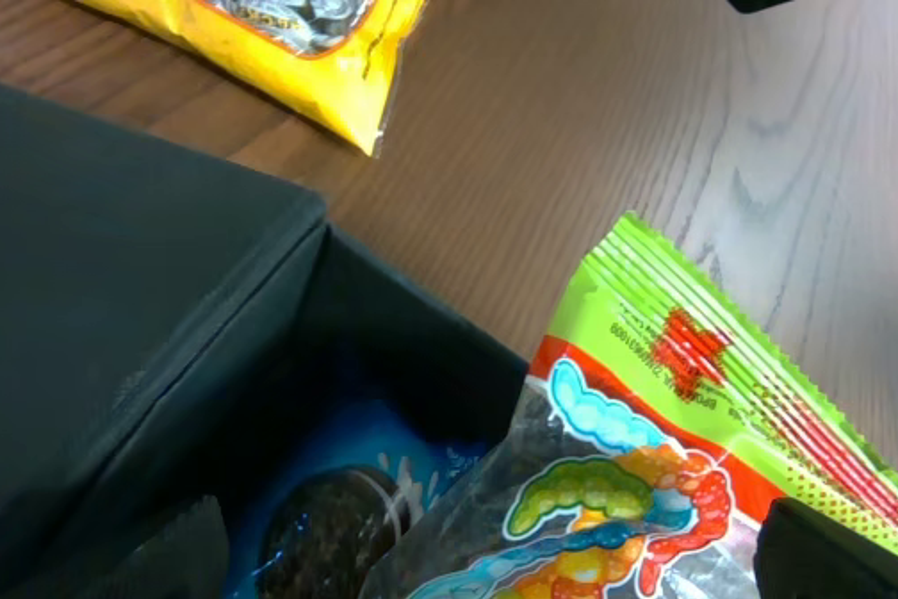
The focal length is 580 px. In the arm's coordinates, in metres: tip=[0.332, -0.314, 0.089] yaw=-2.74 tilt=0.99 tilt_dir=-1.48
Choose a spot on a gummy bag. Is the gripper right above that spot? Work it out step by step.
Gummy bag: at (310, 50)
Spot straight below the gripper: (439, 538)
Gap right in the image ≈ -0.041 m
Gap up in the image ≈ 0.167 m
Image right, in the arm's axes = (cos(yaw), sin(yaw)) = (cos(-2.74), sin(-2.74)) = (-0.920, -0.391)
Image up, in the arm's axes = (-sin(yaw), cos(yaw)) = (0.391, -0.920)
Move = gap right × image right + gap up × image up = -0.041 × (-0.920, -0.391) + 0.167 × (0.391, -0.920) = (0.103, -0.138) m
Target = tip + move = (0.332, -0.314) + (0.103, -0.138) = (0.435, -0.452) m
Distance to move = √(0.103² + (-0.138)²) = 0.172 m
Lined up (within 0.02 m)? 0.172 ≥ 0.02, so no
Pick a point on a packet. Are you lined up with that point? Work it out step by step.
Packet: at (583, 542)
Spot straight below the gripper: (439, 538)
Gap right in the image ≈ 0.025 m
Gap up in the image ≈ -0.001 m
Image right, in the arm's axes = (cos(yaw), sin(yaw)) = (cos(-2.74), sin(-2.74)) = (-0.920, -0.391)
Image up, in the arm's axes = (-sin(yaw), cos(yaw)) = (0.391, -0.920)
Move = gap right × image right + gap up × image up = 0.025 × (-0.920, -0.391) + (-0.001) × (0.391, -0.920) = (-0.023, -0.009) m
Target = tip + move = (0.332, -0.314) + (-0.023, -0.009) = (0.309, -0.323) m
Distance to move = √((-0.023)² + (-0.009)²) = 0.025 m
Lined up (within 0.02 m)? 0.025 ≥ 0.02, so no
